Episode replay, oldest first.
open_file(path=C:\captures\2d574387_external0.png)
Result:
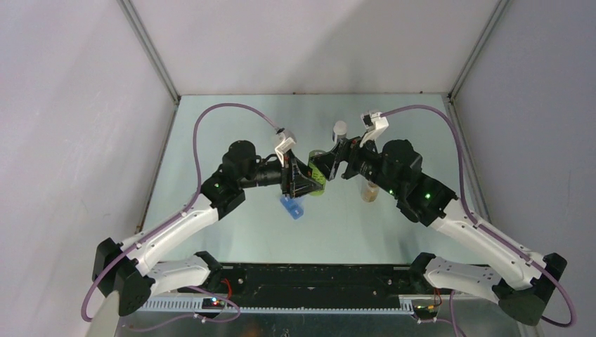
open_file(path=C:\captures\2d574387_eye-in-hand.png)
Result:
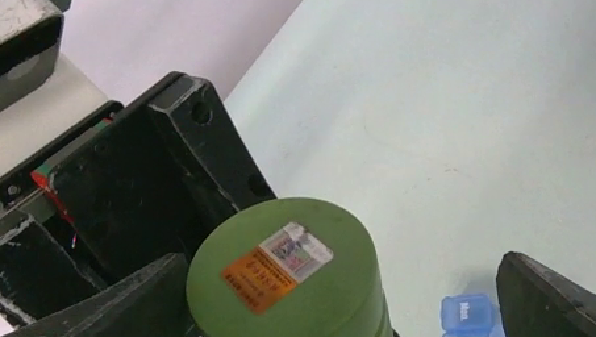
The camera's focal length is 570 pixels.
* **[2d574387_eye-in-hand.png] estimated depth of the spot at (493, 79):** 0.561 m
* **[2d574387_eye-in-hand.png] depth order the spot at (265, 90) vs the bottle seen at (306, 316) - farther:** the spot at (265, 90)
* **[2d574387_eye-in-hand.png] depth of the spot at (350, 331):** 0.130 m
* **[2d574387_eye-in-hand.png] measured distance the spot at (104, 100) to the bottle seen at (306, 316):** 0.112 m
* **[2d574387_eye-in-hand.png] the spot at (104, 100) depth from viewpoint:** 0.199 m
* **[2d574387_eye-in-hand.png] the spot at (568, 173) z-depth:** 0.468 m
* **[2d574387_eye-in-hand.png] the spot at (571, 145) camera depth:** 0.477 m
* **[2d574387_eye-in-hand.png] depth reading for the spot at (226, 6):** 0.798 m
